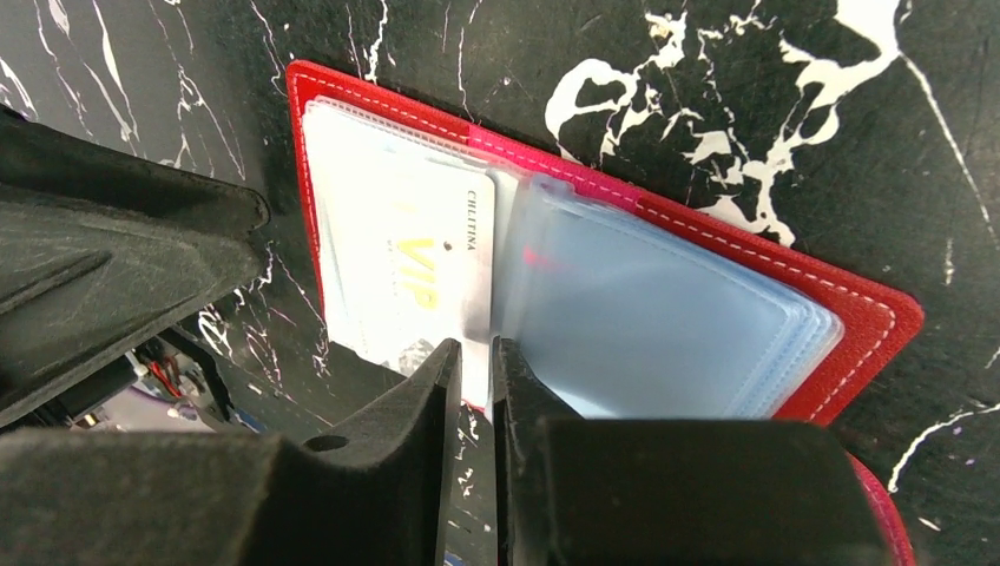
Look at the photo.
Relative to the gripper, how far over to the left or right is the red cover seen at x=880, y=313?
right 8.2 cm
